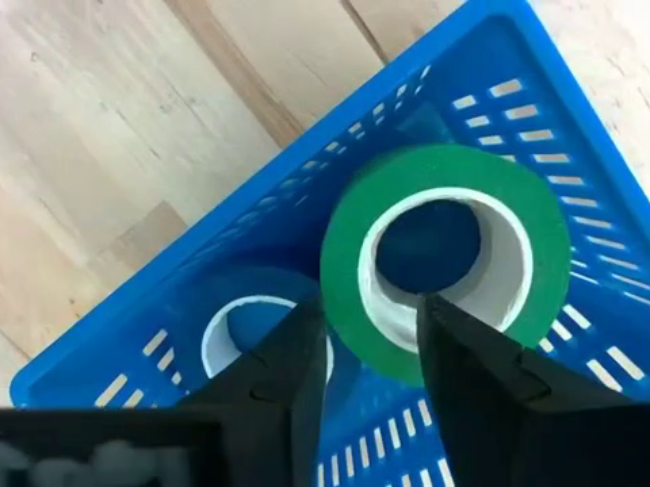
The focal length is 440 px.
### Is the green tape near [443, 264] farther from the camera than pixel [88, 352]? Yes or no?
Yes

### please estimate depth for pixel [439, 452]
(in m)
0.140 m

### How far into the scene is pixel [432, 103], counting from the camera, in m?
0.140 m

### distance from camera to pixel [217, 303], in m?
0.143 m

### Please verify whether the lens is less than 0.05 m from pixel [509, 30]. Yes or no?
No

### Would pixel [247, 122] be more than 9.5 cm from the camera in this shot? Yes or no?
Yes

